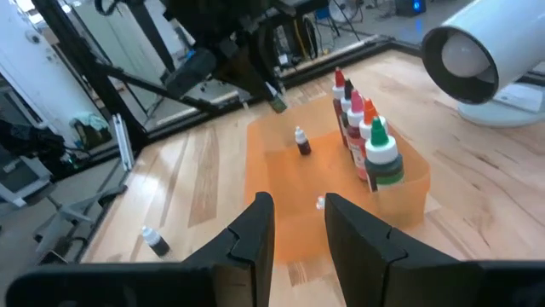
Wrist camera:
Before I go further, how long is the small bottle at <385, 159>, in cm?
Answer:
6.5
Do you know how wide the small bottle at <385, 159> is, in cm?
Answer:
2.7
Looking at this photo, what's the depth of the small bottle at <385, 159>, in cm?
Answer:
24.4
